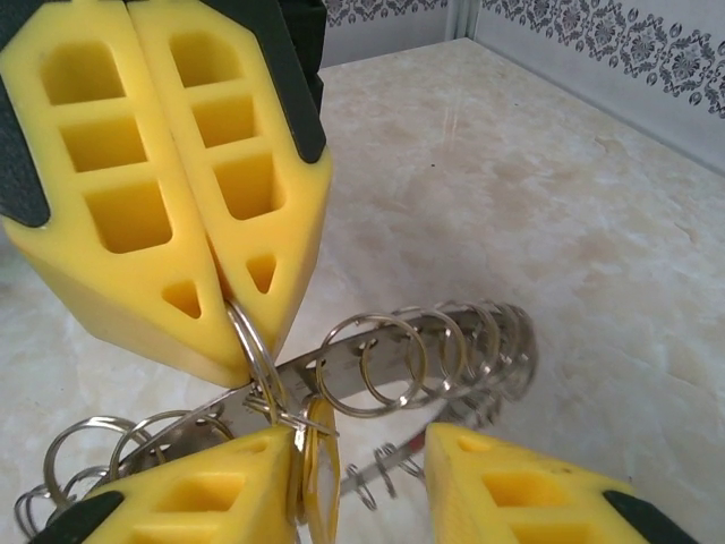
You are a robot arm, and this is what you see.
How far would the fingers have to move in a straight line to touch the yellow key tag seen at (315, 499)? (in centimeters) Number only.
1.5
